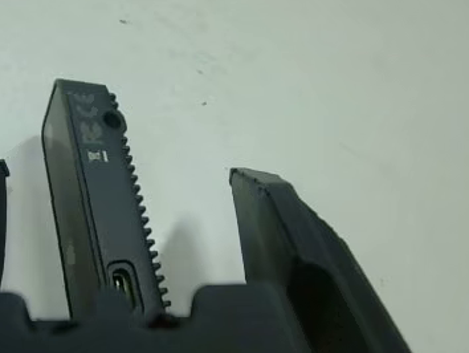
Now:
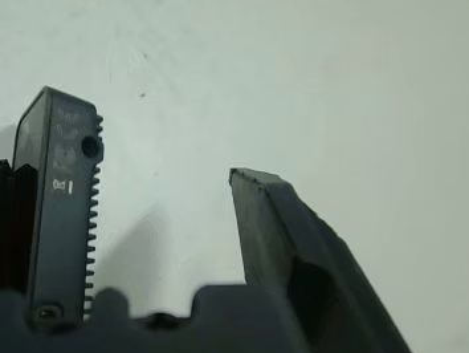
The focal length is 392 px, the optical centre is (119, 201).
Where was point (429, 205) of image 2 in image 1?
out of view
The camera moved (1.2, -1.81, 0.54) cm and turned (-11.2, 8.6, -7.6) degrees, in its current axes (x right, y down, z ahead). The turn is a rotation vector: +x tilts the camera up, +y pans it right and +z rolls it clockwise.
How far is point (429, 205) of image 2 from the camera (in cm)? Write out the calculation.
Match in image 1: out of view, so can't triangulate
Depth ≈ 17.9 cm
